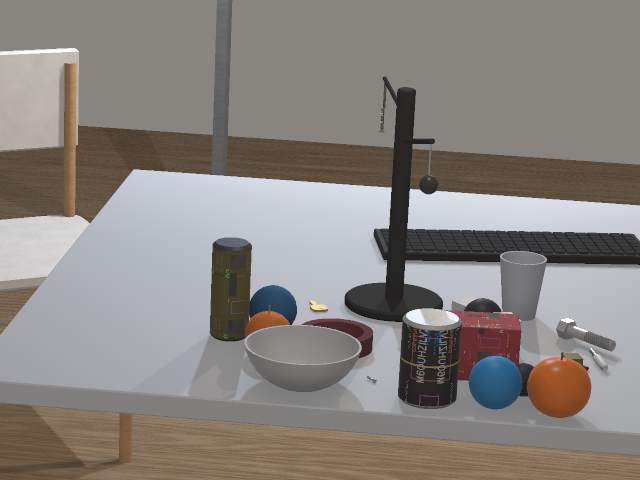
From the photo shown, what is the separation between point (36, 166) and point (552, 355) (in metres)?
4.234

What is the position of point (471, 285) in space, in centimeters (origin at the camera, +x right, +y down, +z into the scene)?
(22.9, 6.9, 281.8)

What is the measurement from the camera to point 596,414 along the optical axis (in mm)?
2335

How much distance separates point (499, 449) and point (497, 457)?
4.8cm

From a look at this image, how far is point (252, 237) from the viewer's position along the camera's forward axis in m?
3.006

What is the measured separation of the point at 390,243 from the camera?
2.670 meters

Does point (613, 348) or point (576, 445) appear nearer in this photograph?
point (576, 445)

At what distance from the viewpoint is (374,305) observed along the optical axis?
2.661 m

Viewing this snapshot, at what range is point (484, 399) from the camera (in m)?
2.309

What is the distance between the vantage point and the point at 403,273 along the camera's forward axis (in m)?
2.684

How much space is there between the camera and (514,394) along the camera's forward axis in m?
2.310

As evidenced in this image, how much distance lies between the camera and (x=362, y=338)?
249.4 cm

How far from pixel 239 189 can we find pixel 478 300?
0.818 metres

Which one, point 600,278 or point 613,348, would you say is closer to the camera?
point 613,348

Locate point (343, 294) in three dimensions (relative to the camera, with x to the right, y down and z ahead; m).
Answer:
(0.035, 0.080, 2.747)

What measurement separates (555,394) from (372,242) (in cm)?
78.1

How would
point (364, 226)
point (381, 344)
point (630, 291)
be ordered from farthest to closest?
point (364, 226) > point (630, 291) > point (381, 344)
